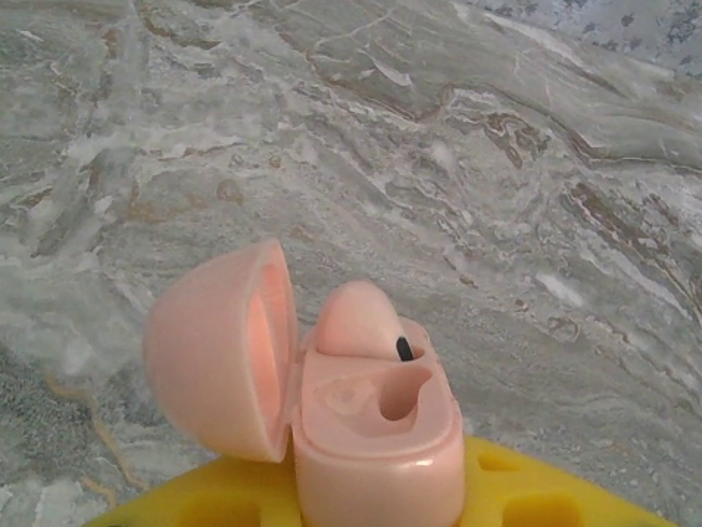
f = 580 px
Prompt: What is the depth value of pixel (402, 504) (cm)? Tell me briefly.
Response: I'd say 6.1 cm.

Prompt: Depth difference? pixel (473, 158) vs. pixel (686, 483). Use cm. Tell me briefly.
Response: Roughly 7.0 cm farther from the camera.

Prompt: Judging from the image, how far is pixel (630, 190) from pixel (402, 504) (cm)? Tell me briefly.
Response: Somewhere around 41.3 cm.

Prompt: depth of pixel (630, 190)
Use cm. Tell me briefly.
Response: It's 41.4 cm away.

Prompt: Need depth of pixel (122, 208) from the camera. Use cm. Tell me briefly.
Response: 28.0 cm, roughly.

